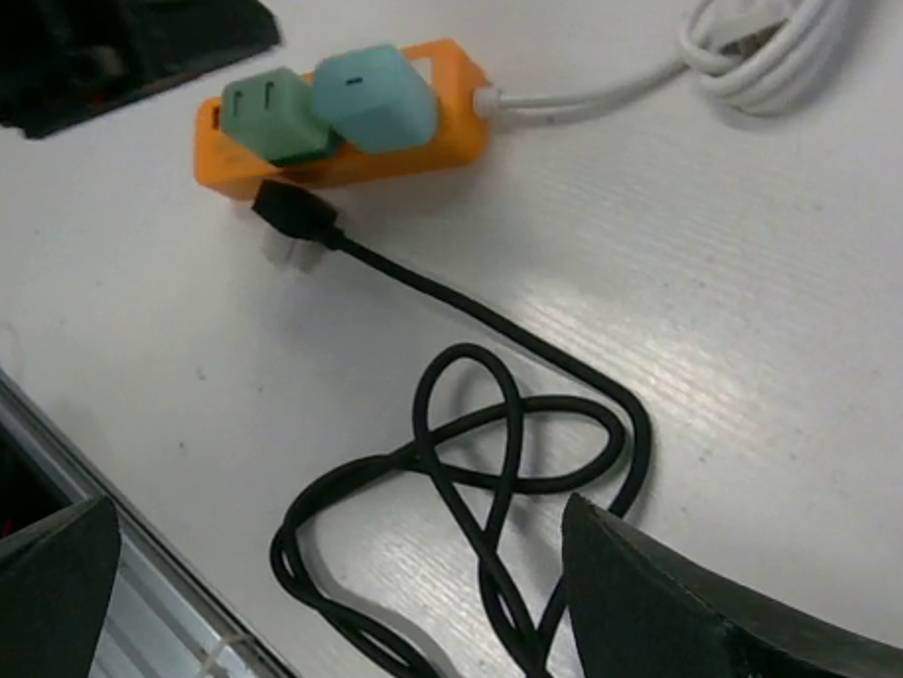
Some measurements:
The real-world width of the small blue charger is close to 5.3 cm.
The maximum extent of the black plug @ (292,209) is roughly 5.0 cm.
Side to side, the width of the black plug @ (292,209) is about 2.4 cm.
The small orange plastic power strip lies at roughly 41.2 cm from the camera.
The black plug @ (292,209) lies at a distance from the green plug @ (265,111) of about 5.0 cm.
